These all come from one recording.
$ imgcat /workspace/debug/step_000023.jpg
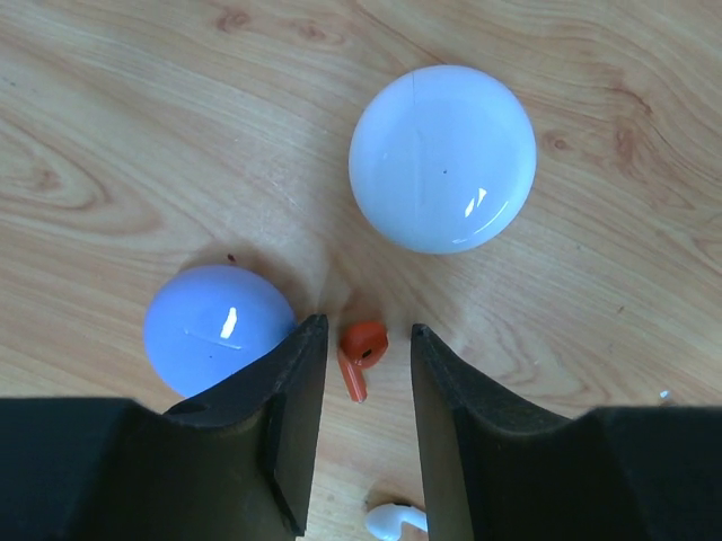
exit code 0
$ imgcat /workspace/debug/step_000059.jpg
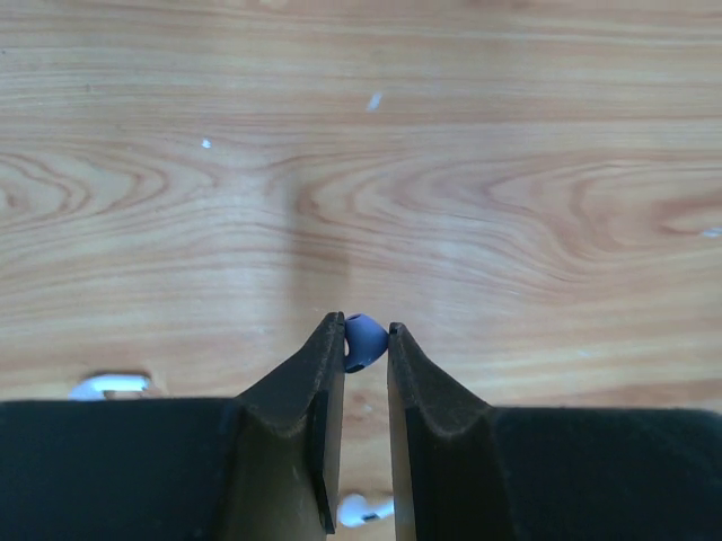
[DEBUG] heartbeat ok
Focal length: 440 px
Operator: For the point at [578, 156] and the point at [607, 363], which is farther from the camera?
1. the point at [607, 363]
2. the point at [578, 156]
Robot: 1
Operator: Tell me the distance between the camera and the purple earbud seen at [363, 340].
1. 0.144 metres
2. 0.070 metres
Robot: 1
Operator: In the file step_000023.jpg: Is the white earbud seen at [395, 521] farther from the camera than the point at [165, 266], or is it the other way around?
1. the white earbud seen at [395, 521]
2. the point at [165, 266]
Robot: 1
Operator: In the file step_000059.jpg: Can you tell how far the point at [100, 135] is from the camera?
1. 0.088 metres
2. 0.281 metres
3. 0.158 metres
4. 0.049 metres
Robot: 3
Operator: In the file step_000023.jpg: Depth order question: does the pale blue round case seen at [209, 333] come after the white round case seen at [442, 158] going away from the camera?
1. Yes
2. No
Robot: 1
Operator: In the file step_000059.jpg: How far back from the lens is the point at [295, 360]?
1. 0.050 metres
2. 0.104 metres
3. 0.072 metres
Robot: 2
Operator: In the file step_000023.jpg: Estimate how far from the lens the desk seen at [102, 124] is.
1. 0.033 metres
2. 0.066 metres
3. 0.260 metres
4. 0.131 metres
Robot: 4
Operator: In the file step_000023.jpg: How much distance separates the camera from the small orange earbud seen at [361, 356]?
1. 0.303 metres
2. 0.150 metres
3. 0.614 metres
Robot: 2
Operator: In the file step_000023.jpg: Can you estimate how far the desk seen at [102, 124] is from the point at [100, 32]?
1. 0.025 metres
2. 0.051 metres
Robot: 1
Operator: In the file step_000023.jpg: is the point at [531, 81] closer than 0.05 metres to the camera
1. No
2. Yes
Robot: 1
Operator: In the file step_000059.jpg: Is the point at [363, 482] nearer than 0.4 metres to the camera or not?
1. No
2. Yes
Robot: 2
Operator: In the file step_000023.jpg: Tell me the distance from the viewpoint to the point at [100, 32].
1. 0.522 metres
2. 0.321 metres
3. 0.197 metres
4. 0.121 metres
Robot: 4
